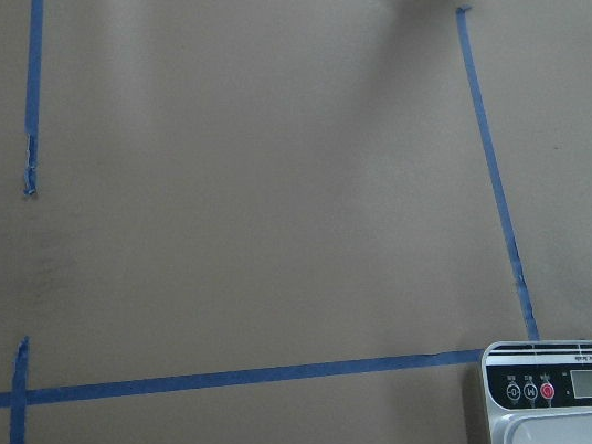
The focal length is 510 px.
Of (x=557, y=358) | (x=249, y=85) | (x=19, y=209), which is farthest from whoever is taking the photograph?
(x=249, y=85)

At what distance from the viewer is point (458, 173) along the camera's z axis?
1.544 feet

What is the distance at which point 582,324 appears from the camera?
0.45 m

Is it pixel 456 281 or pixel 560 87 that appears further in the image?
pixel 560 87

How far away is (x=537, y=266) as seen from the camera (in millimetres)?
456

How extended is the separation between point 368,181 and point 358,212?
31 mm

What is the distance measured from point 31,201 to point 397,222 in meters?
0.29

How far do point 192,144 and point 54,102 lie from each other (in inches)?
4.48

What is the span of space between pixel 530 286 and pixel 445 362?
0.357ft

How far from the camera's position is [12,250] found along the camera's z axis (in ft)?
1.22

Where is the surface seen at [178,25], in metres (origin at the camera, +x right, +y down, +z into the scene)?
(-0.104, -0.173, 0.460)

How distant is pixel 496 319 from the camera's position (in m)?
0.43

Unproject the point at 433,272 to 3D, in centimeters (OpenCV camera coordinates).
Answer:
(11.6, 4.2, 43.3)

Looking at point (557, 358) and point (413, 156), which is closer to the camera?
point (557, 358)

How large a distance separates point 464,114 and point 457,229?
11.7 cm

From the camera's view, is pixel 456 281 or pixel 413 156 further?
pixel 413 156

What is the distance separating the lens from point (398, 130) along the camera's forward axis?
1.549 feet

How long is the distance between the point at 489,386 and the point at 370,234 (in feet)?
0.49

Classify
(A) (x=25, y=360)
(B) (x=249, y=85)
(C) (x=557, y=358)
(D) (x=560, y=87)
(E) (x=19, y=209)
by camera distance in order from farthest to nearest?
(D) (x=560, y=87), (B) (x=249, y=85), (C) (x=557, y=358), (E) (x=19, y=209), (A) (x=25, y=360)

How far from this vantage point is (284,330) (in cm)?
39.2

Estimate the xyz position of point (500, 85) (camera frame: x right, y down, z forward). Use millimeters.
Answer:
(202, -134, 513)

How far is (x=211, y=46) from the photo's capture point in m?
0.46

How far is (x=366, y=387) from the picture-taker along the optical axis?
0.39 metres
